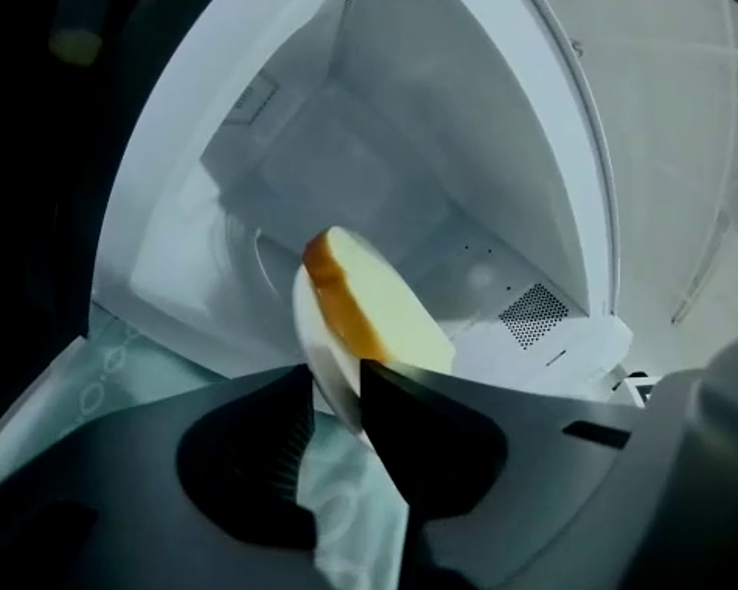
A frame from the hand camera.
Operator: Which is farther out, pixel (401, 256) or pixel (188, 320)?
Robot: pixel (401, 256)
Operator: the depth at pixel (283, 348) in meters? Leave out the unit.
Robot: 0.153
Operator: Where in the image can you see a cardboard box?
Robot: No cardboard box in view.
